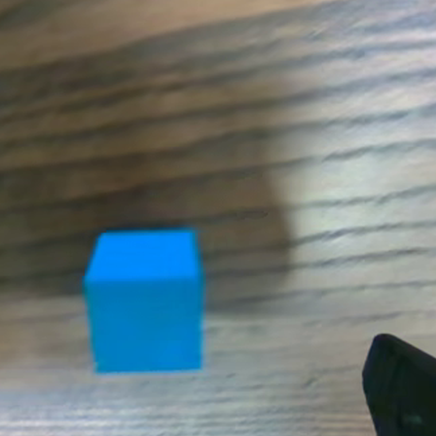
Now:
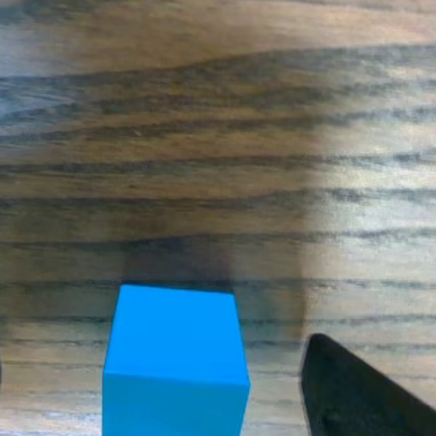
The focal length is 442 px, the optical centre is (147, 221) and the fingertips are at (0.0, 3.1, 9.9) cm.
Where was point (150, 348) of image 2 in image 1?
[125, 266]
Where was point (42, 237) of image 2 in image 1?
[32, 200]
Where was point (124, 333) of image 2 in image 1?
[104, 258]
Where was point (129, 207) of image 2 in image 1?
[98, 166]
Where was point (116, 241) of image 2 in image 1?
[92, 196]
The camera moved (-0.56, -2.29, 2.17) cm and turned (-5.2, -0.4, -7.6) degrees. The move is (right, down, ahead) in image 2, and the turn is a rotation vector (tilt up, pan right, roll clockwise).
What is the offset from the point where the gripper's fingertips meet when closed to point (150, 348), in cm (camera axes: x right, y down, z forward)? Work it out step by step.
In image 1: (125, 266)
Lens distortion: small
Without the rotation = (125, 266) rotated by (5.2, 0.4, 7.6) degrees = (125, 223)
Parallax in y = 223 - 348 = -125 px
Pixels from centre = 223 - 221 = 2 px
Depth = (focal length · move down - pixels from centre · move ahead) / parallax = (442 · (-2.29) - 2 · 2.17) / (-125) = (-1012.18 - 4.34) / (-125) = -1016.52 / (-125) = 8.1 cm
Right of the camera = (x - centre x) · depth / focal length = (150 - 147) · 8.1 / 442 = 0.1 cm
Down from the camera = (y - centre y) · depth / focal length = (348 - 221) · 8.1 / 442 = 2.3 cm
Offset = (right, down, depth) - fingertips = (0.1, 2.3, 8.1) - (0.0, 3.1, 9.9) = (0.1, -0.8, -1.8) cm
If I closed now, would that point be between the fingertips? maybe
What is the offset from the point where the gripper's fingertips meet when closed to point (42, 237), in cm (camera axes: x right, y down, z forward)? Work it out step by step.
In image 1: (32, 200)
Lens distortion: small
Without the rotation = (32, 200) rotated by (5.2, 0.4, 7.6) degrees = (41, 145)
Parallax in y = 145 - 237 = -92 px
Pixels from centre = 145 - 221 = -76 px
Depth = (focal length · move down - pixels from centre · move ahead) / parallax = (442 · (-2.29) - (-76) · 2.17) / (-92) = (-1012.18 - (-164.92)) / (-92) = -847.26 / (-92) = 9.2 cm
Right of the camera = (x - centre x) · depth / focal length = (42 - 147) · 9.2 / 442 = -2.2 cm
Down from the camera = (y - centre y) · depth / focal length = (237 - 221) · 9.2 / 442 = 0.3 cm
Offset = (right, down, depth) - fingertips = (-2.2, 0.3, 9.2) - (0.0, 3.1, 9.9) = (-2.2, -2.8, -0.7) cm
If I closed now, would that point be between the fingertips? no
